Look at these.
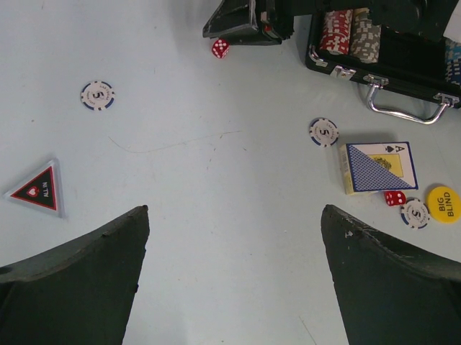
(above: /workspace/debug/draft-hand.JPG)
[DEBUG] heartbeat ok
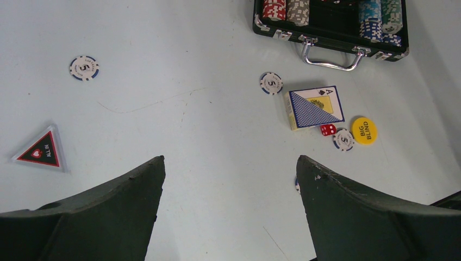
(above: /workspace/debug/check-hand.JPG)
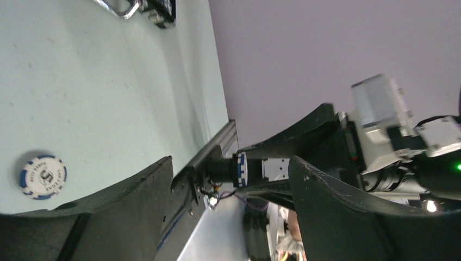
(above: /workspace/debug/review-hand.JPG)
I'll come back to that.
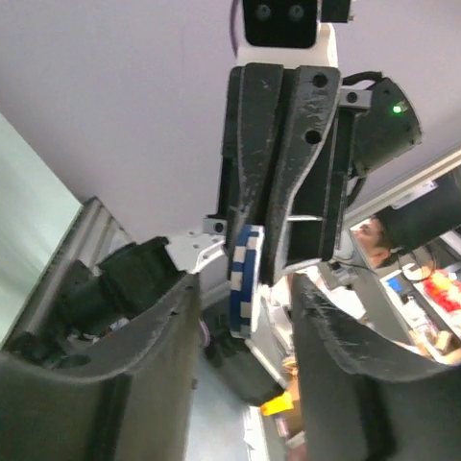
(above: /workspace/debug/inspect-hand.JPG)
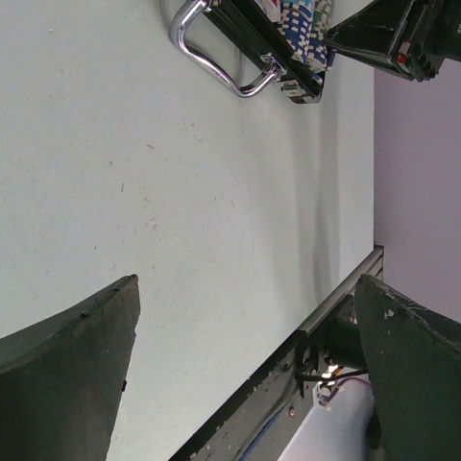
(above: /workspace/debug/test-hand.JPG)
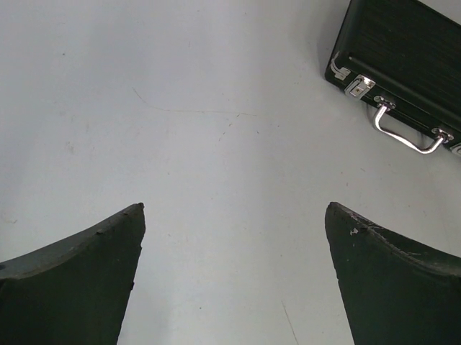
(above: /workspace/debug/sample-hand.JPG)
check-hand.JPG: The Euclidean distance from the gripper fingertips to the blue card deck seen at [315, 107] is 286 millimeters.
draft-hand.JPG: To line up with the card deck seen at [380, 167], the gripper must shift right.
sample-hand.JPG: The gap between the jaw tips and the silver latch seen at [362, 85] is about 379 millimeters.
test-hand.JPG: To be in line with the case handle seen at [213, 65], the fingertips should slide 26 millimeters left.
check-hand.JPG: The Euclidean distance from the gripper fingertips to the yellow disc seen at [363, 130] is 361 millimeters.
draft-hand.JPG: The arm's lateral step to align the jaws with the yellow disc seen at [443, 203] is 279 millimeters right.
